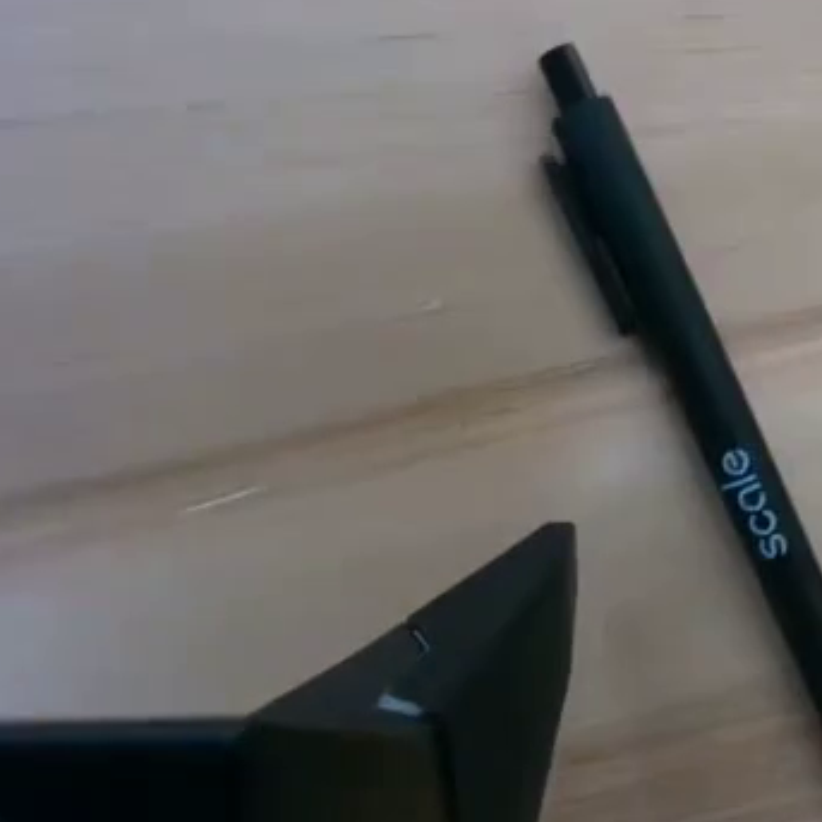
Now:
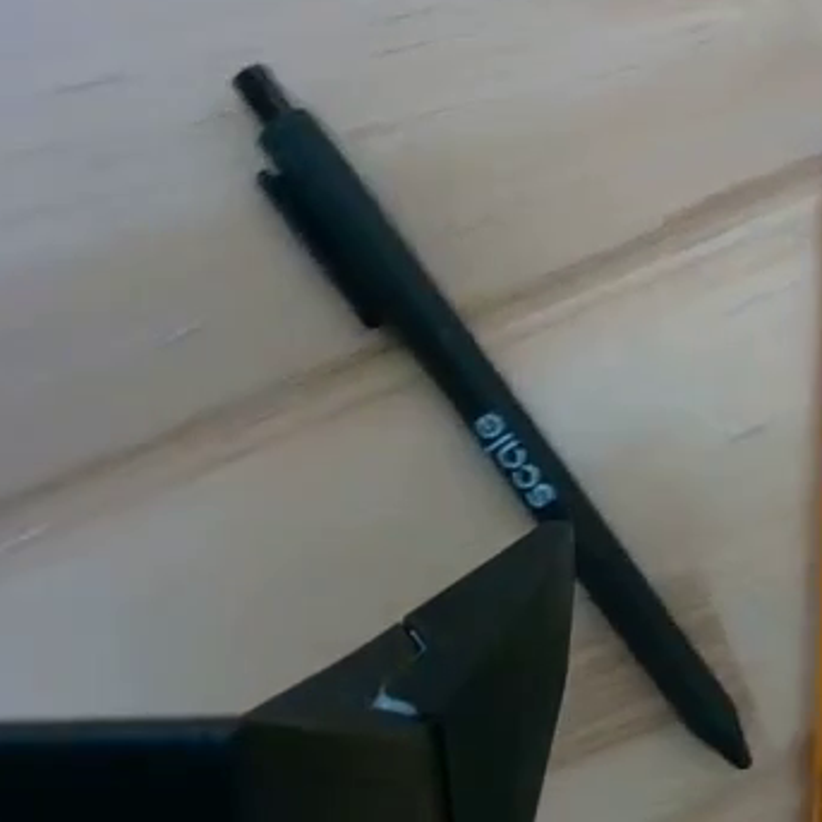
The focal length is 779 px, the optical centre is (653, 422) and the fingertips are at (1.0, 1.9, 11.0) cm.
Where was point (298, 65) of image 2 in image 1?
[602, 51]
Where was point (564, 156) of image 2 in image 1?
out of view
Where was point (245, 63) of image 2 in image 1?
[558, 41]
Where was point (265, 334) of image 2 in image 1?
[517, 323]
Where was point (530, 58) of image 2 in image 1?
out of view
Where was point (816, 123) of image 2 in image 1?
out of view
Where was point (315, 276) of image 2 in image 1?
[578, 272]
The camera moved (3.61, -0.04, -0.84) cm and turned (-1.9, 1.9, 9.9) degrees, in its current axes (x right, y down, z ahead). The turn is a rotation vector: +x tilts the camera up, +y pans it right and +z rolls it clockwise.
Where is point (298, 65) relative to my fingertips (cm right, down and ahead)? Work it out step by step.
Match in image 1: (602, 51)
Lens distortion: small
Without the rotation = (602, 51) rotated by (1.9, -1.9, -9.9) degrees = (508, 34)
Disparity in x = 508 - 298 = 210 px
Pixels from centre = 508 - 653 = -145 px
Depth = (focal length · move right - pixels from centre · move ahead) / disparity = (779 · 3.61 - (-145) · (-0.84)) / 210 = (2812.19 - 121.8) / 210 = 2690.39 / 210 = 12.8 cm
Right of the camera = (x - centre x) · depth / focal length = (298 - 653) · 12.8 / 779 = -5.8 cm
Down from the camera = (y - centre y) · depth / focal length = (65 - 422) · 12.8 / 779 = -5.9 cm
Offset = (right, down, depth) - fingertips = (-5.8, -5.9, 12.8) - (1.0, 1.9, 11.0) = (-6.8, -7.8, 1.8) cm
If I closed now, would that point be between the fingertips? no
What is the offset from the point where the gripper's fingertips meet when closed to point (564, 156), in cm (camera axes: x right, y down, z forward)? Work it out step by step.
Match in image 1: out of view, so can't triangulate
Depth ≈ 13.8 cm
Right of the camera = (x - centre x) · depth / focal length = (564 - 653) · 13.8 / 779 = -1.6 cm
Down from the camera = (y - centre y) · depth / focal length = (156 - 422) · 13.8 / 779 = -4.7 cm
Offset = (right, down, depth) - fingertips = (-1.6, -4.7, 13.8) - (1.0, 1.9, 11.0) = (-2.6, -6.6, 2.8) cm
If I closed now, would that point be between the fingertips? no
